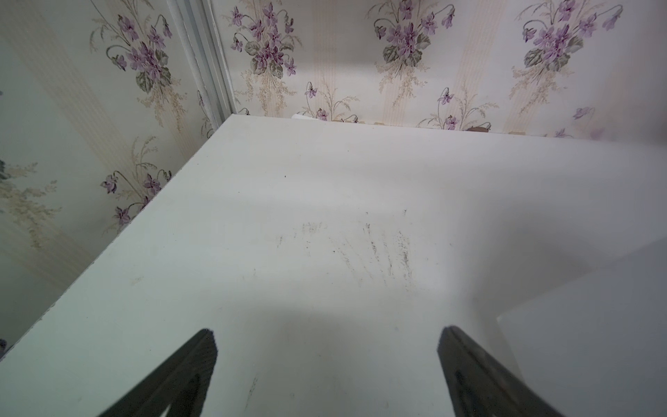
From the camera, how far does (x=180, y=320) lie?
0.185 meters

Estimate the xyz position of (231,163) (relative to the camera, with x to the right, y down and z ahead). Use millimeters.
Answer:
(-138, -55, 327)

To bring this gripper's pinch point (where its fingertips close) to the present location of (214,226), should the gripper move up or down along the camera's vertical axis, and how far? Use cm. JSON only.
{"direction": "up", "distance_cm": 2.9}

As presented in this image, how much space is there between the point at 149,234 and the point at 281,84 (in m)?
0.309

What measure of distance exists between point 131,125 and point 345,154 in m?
0.282

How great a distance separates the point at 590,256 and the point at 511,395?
25.3 cm

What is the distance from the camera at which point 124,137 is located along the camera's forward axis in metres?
0.294

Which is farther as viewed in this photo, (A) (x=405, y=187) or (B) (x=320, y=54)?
(B) (x=320, y=54)

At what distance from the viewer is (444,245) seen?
9.04 inches

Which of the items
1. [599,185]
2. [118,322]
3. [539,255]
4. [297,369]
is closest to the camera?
[297,369]

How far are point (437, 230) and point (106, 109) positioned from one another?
1.290ft

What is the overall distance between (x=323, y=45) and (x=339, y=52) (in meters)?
0.027

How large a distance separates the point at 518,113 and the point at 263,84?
44.2 centimetres

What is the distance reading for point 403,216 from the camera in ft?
0.840

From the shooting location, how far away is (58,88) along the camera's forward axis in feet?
0.747

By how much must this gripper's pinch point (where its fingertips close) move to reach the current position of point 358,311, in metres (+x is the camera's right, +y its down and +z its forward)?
(0.023, 0.029, 0.092)

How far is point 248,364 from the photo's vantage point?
163 mm

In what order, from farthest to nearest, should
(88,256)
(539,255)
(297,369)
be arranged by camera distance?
(88,256) → (539,255) → (297,369)

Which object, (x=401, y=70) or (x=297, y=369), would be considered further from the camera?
(x=401, y=70)

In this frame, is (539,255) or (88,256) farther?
(88,256)

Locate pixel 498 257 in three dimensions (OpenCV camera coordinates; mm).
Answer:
(158, 46, 219)

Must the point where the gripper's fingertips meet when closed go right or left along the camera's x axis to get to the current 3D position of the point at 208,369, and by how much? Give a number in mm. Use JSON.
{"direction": "left", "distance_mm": 47}

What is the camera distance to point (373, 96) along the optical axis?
0.408 m

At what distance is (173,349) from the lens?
0.559 feet

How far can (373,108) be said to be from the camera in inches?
16.49

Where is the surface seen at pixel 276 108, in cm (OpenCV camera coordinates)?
(-10.3, -17.3, 44.8)

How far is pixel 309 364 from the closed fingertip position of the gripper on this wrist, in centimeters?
8.7
